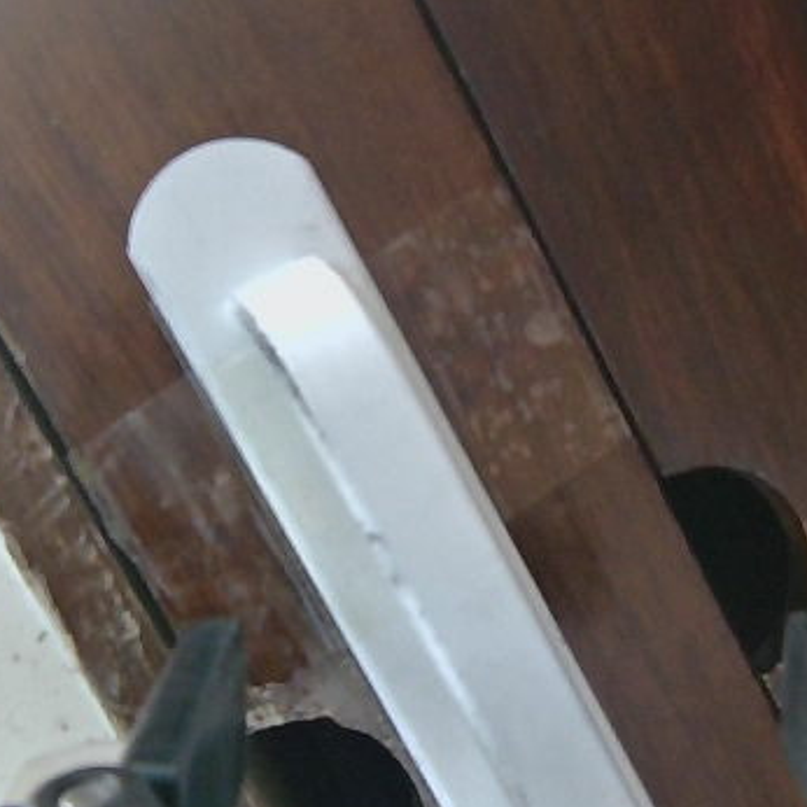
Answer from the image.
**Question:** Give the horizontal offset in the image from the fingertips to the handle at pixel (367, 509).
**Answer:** Something like 1.9 cm to the left.

